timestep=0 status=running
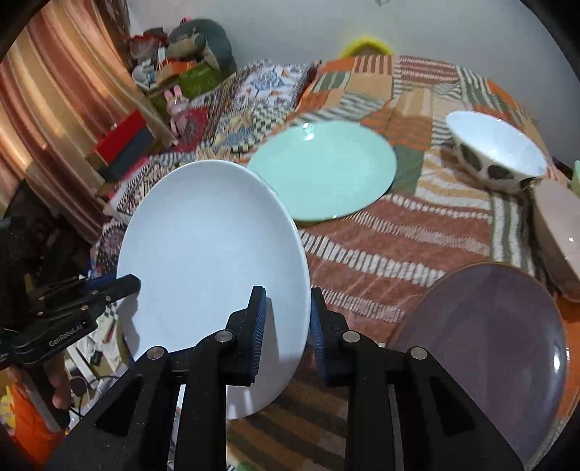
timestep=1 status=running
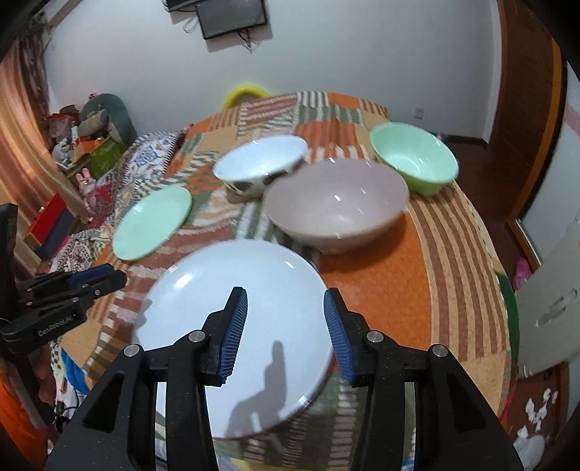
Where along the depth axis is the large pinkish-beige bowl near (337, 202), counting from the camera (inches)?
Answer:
11.2 inches
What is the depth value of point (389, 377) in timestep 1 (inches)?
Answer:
2.1 inches
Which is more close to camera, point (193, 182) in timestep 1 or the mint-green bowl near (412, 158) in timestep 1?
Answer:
The mint-green bowl near (412, 158) in timestep 1
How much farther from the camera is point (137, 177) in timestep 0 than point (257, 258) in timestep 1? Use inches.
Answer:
14.6 inches
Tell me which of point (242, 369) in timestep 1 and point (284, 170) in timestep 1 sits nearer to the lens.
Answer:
Point (242, 369) in timestep 1
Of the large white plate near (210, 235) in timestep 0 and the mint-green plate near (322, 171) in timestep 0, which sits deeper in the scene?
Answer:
The mint-green plate
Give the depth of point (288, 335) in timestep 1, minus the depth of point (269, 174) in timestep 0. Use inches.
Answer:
-4.0 inches
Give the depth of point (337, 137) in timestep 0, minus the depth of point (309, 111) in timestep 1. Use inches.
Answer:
-12.0 inches
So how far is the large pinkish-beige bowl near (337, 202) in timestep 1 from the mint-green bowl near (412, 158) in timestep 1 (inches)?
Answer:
7.2 inches
